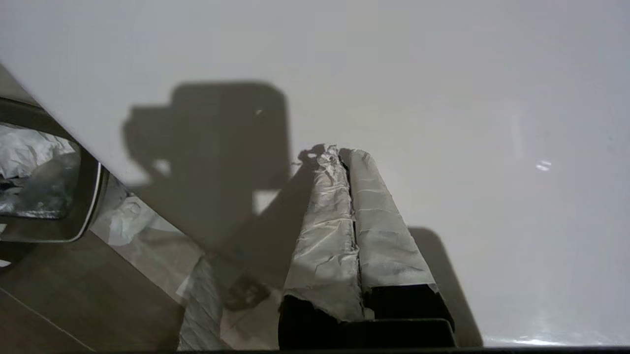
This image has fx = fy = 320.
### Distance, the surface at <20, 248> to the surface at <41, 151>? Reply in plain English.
About 17.0 centimetres.

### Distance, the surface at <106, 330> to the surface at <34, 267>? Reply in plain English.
About 15.8 centimetres.

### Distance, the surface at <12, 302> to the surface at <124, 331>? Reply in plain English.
About 19.2 centimetres.

